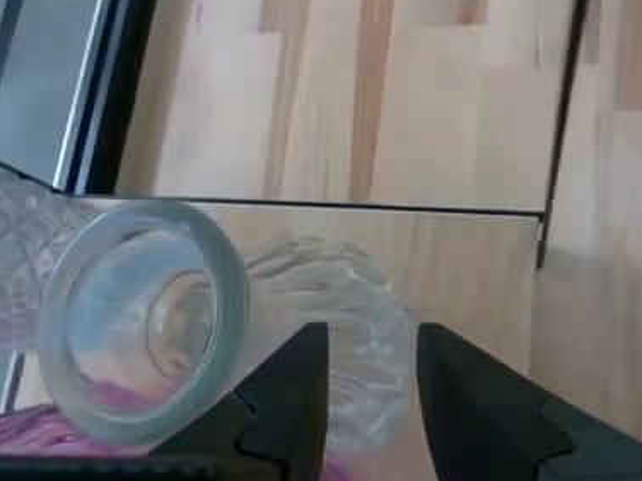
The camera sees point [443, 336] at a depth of 0.097 m.
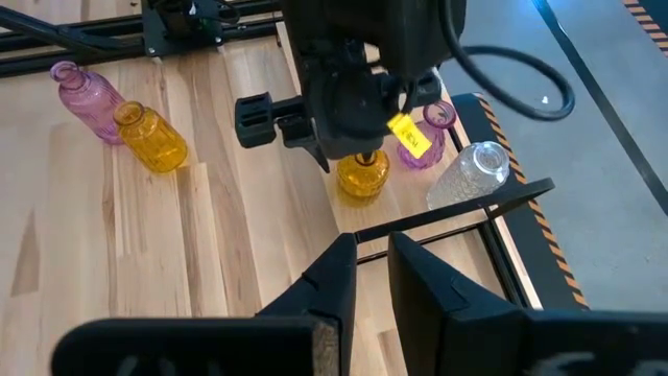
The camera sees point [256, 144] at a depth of 0.293 m.
